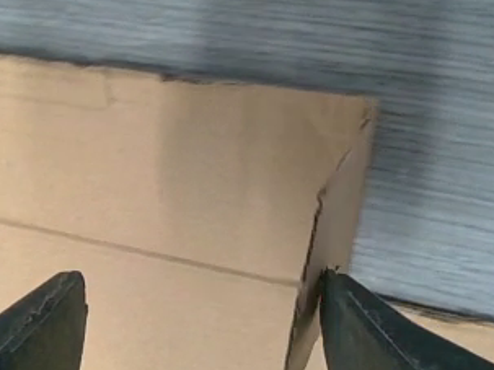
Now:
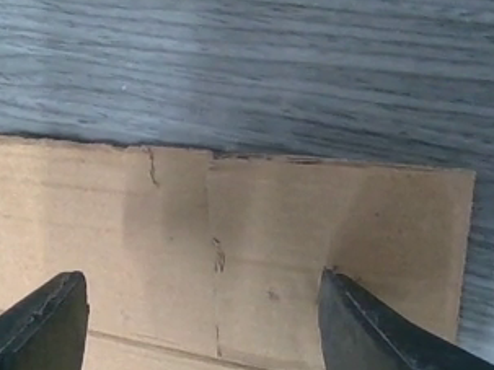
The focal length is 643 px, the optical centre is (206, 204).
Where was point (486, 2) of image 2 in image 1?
out of view
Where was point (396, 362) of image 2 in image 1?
on the gripper
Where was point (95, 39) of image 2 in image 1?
out of view
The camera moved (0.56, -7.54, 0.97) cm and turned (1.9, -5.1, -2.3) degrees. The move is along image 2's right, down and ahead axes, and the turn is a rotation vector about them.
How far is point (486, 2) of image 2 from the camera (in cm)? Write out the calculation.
Same point in image 1: out of view, so can't triangulate
Estimated depth ≈ 12.2 cm
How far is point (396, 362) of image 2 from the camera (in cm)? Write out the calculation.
Same point in image 1: it moves with the camera, so can't triangulate
Estimated depth ≈ 9.0 cm
